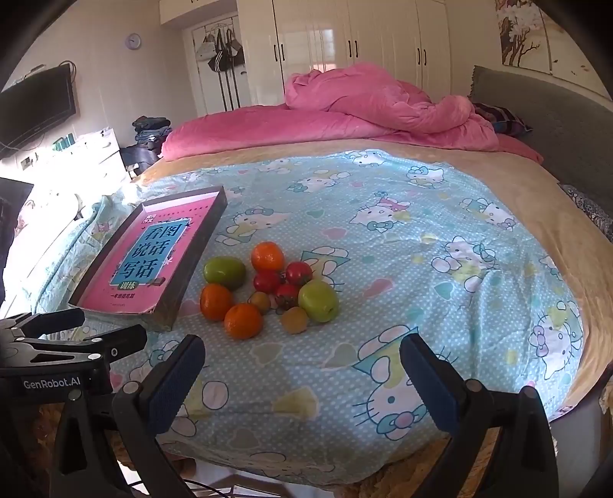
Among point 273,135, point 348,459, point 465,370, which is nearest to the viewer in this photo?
point 348,459

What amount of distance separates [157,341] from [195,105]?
12.101ft

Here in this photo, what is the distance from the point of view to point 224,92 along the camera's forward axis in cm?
249.8

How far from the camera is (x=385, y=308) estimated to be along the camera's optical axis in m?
0.231

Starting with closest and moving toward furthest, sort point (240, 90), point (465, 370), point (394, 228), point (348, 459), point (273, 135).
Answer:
point (348, 459) → point (465, 370) → point (394, 228) → point (273, 135) → point (240, 90)

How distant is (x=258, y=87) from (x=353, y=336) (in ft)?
9.465

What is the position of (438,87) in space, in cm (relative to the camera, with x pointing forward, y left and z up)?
(185.7, -161.8, 217.7)

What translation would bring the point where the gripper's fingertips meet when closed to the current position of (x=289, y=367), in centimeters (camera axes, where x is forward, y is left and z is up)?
(6.9, 1.4, -5.3)

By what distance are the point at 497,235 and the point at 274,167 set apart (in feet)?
1.705

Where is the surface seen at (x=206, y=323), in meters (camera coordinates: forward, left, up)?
(0.248, 0.112, -0.064)

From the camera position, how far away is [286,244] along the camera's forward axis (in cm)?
33.6

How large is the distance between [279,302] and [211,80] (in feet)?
11.839

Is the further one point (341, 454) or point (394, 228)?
point (394, 228)

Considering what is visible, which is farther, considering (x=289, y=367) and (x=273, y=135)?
(x=273, y=135)

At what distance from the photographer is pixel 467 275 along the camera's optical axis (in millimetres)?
254

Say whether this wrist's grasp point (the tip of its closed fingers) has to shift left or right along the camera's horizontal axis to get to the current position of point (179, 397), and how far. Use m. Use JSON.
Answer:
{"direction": "left", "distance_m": 0.052}

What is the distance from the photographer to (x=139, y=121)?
1.522 meters

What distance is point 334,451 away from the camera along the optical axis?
14.8cm

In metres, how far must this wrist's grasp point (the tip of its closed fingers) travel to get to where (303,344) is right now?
0.096

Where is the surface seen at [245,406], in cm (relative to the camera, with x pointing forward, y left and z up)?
(17.5, 5.1, -12.0)

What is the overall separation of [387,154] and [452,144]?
0.440 m

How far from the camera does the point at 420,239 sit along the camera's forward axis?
12.30 inches

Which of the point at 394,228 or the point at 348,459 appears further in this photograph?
the point at 394,228

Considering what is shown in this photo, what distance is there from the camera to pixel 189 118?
98.80 inches

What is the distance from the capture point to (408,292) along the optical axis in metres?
0.243

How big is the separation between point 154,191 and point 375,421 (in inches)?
28.38

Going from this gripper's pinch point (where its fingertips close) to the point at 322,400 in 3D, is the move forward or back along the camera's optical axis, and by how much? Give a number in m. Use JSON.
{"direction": "forward", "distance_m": 0.045}
